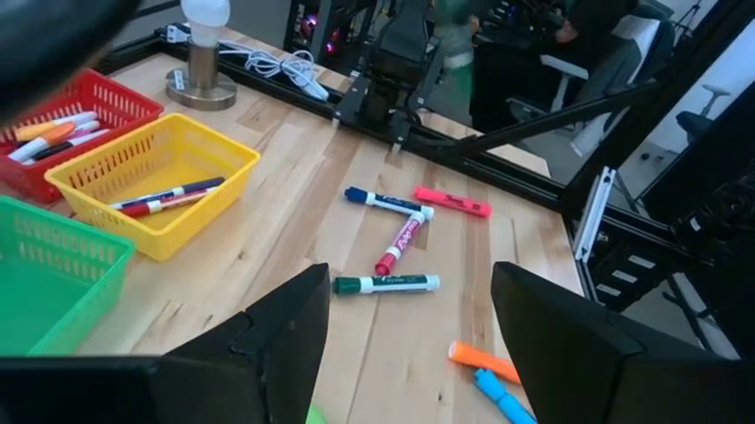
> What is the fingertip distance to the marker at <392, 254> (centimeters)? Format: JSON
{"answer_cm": 31.8}
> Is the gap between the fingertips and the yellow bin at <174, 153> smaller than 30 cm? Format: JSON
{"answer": false}
